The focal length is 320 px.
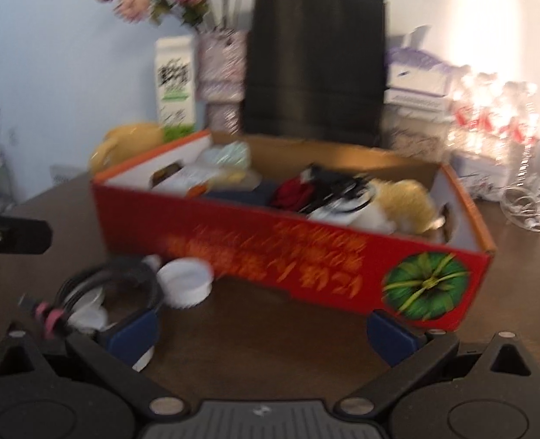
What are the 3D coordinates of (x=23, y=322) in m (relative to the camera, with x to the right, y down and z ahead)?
(-0.192, 0.078, 0.188)

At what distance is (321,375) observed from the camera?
6.85 inches

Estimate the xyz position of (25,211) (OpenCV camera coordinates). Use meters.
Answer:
(-0.348, -0.016, 0.365)

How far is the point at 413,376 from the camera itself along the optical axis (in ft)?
0.209

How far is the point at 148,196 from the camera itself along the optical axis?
0.774ft

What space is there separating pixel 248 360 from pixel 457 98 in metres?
0.576

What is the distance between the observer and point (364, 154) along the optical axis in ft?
1.271

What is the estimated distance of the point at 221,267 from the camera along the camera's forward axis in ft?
0.798

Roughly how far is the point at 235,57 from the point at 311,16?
0.165m

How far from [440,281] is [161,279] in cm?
19.0

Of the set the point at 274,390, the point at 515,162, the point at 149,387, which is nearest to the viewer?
the point at 149,387

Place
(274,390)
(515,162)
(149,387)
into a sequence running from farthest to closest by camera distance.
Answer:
(515,162), (274,390), (149,387)

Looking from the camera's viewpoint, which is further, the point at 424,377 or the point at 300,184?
the point at 300,184

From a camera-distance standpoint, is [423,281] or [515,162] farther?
[515,162]

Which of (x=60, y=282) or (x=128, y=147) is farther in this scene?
(x=128, y=147)

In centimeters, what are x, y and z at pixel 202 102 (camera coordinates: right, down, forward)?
(-13.9, -24.2, 62.6)

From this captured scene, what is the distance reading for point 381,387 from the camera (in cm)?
6.0

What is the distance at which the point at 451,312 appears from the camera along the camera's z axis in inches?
7.59

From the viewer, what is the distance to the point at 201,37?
54.9cm

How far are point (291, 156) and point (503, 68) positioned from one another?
48.1cm

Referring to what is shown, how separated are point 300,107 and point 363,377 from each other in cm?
48.4

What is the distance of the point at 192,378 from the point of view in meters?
0.168

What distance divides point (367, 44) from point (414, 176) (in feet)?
0.820
